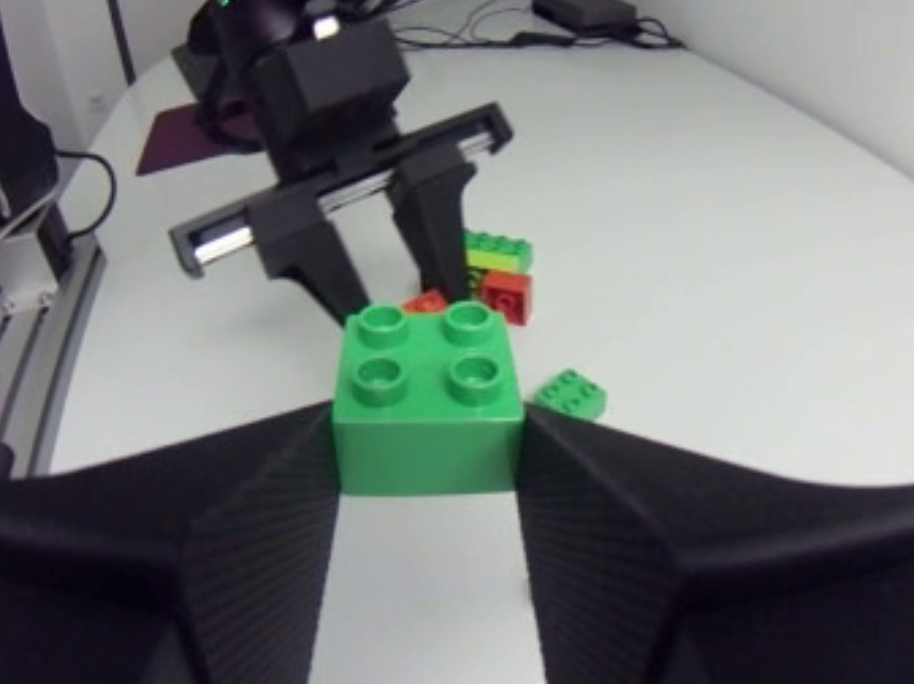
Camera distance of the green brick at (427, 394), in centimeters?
10.3 cm.
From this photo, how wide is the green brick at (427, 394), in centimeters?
3.1 cm.
